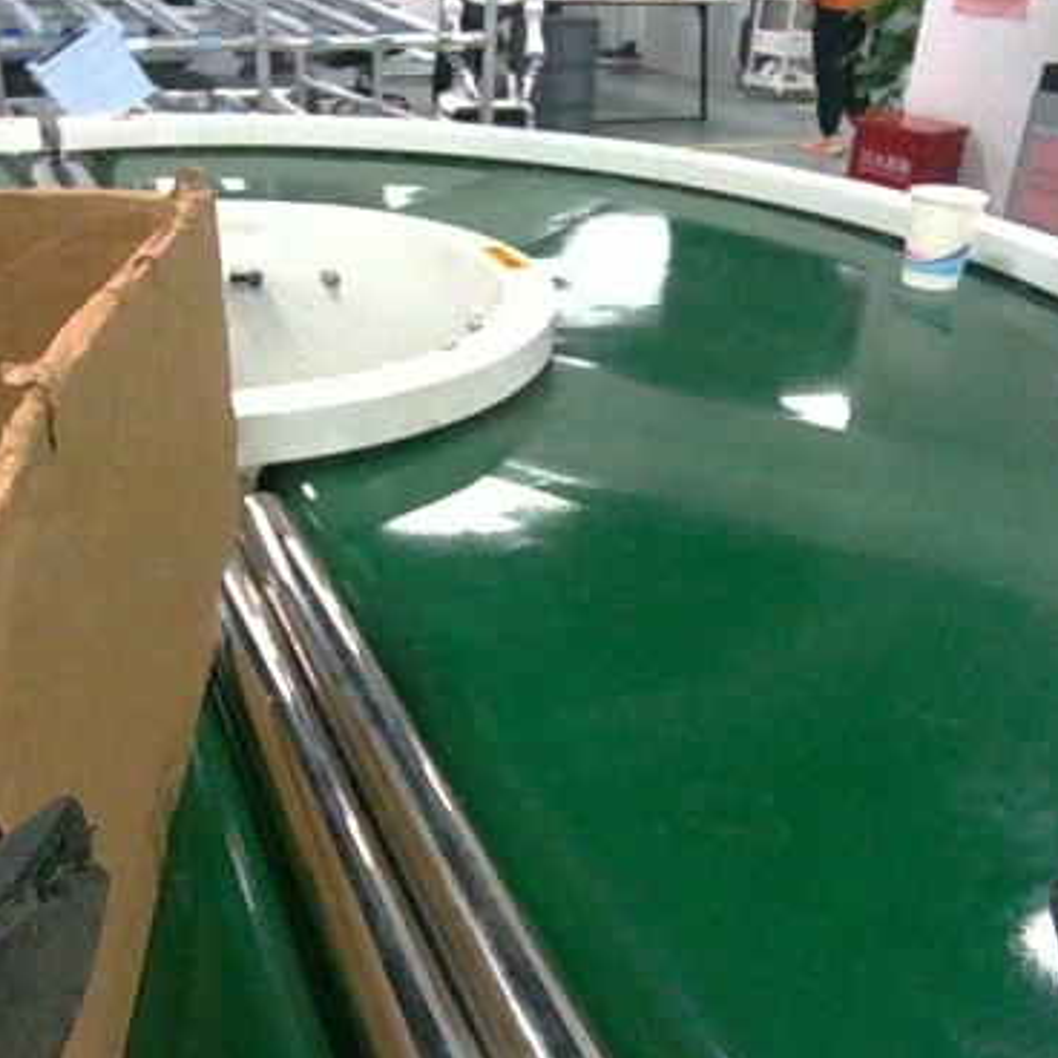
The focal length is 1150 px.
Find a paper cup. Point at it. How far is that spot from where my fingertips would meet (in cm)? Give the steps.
Where the fingertips would meet: at (574, 841), depth ≈ 10.1 cm
Paper cup: at (947, 211), depth ≈ 108.4 cm
Ahead = object depth - fingertip depth = 108.4 - 10.1 = 98.3 cm
Right of the fingertips ≈ 44.3 cm
Down from the fingertips ≈ -37.6 cm
Distance = sqrt(ahead^2 + right^2 + down^2) = sqrt(98.3^2 + 44.3^2 + (-37.6)^2) = 114.2 cm
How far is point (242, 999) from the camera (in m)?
0.361
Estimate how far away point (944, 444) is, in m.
0.797
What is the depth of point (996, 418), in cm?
84.3
